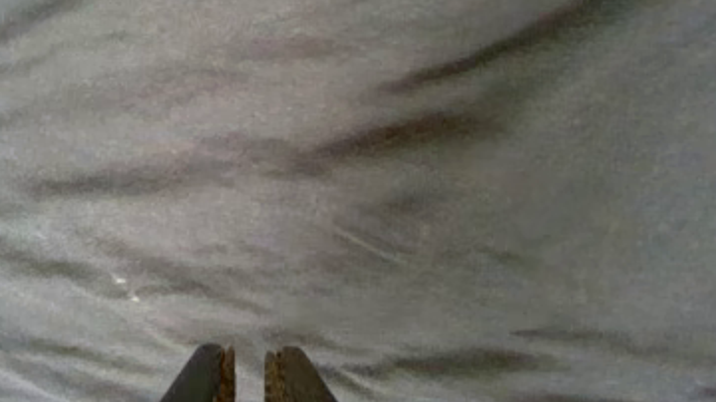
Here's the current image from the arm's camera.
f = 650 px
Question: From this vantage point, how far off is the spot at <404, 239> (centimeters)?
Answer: Roughly 20.4 cm from the viewpoint.

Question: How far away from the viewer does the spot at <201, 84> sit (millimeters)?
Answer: It's 186 mm away.

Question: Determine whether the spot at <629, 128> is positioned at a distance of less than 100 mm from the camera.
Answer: no

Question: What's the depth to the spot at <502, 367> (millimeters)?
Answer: Looks like 217 mm.

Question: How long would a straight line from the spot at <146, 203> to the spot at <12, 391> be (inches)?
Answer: roughly 4.3 in

